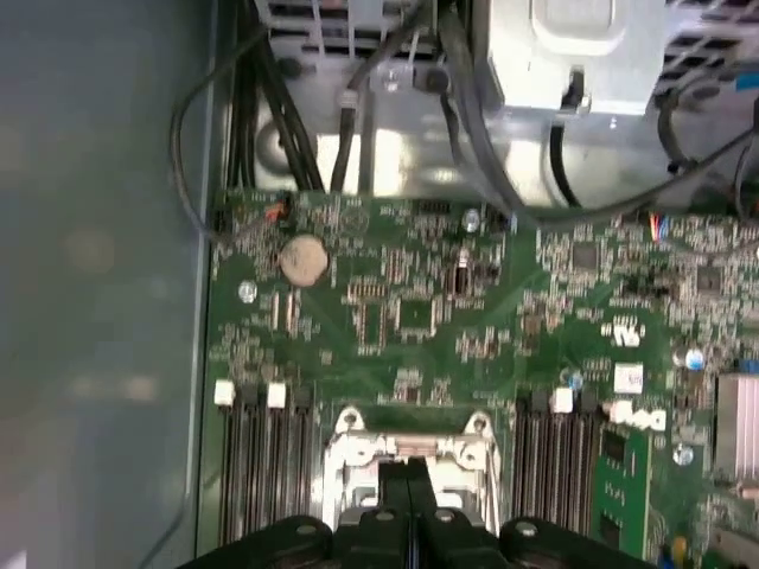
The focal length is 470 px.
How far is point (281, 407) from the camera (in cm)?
18.6
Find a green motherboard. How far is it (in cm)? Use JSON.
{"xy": [567, 372], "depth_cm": 20.6}
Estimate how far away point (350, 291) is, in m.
0.202
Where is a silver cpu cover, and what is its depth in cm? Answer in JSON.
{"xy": [547, 42], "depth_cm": 12.4}
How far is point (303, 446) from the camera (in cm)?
19.9
